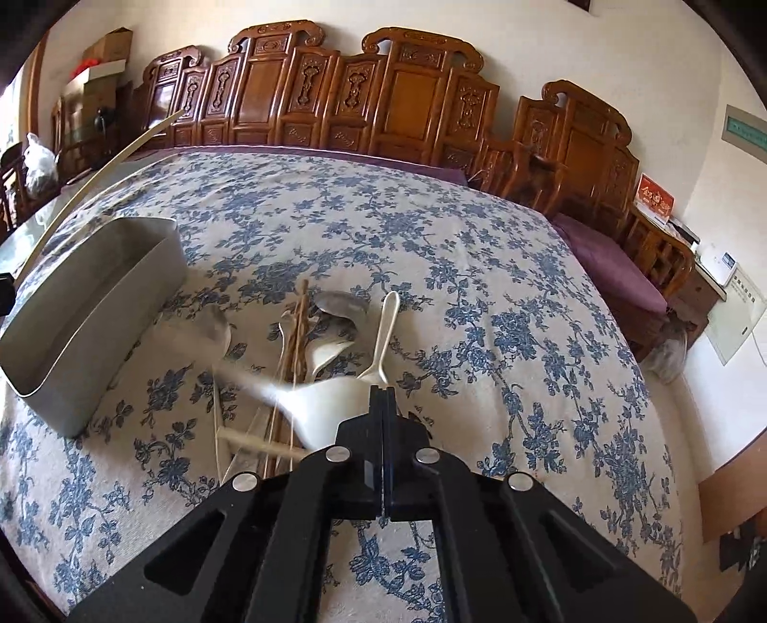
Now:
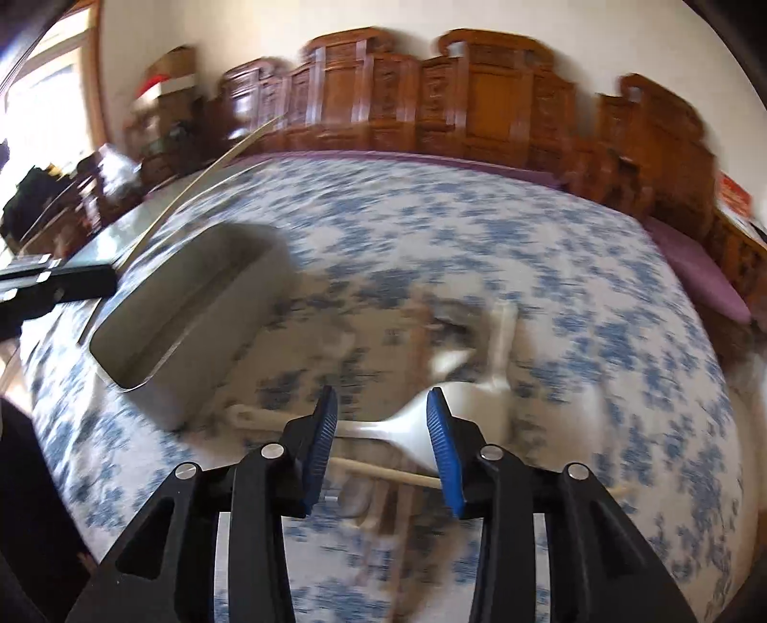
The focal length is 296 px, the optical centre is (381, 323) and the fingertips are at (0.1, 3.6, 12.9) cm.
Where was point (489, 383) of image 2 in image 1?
[368, 375]
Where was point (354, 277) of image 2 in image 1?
[243, 272]
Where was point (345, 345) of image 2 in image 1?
[227, 340]
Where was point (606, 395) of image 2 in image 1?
[502, 384]
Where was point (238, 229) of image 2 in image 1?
[136, 224]
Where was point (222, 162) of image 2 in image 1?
[123, 155]
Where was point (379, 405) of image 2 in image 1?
[257, 401]
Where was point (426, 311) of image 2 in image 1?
[308, 303]
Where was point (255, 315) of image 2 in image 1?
[143, 313]
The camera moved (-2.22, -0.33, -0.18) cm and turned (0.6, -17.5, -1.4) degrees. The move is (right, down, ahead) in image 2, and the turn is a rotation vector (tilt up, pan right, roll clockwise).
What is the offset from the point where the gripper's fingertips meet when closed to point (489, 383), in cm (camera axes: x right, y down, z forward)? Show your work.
Same point in image 1: (368, 375)
Lens distortion: too large to triangulate
Depth: about 17.9 cm
Right of the camera: about 6.9 cm
Down from the camera: about 3.8 cm
From the fingertips = (right, down, depth) - fingertips = (6.9, 3.8, 17.9) - (0.1, 3.6, 12.9) = (6.8, 0.2, 5.0) cm
Would closing now pinch that exact spot? no
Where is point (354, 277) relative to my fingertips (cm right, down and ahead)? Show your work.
Same point in image 1: (243, 272)
Lens distortion: too large to triangulate
Depth: about 28.7 cm
Right of the camera = (x - centre x) * depth / focal length = (354 - 381) * 28.7 / 296 = -2.6 cm
Down from the camera = (y - centre y) * depth / focal length = (277 - 323) * 28.7 / 296 = -4.5 cm
From the fingertips = (right, down, depth) - fingertips = (-2.6, -4.5, 28.7) - (0.1, 3.6, 12.9) = (-2.7, -8.1, 15.8) cm
Would closing now pinch that exact spot? no
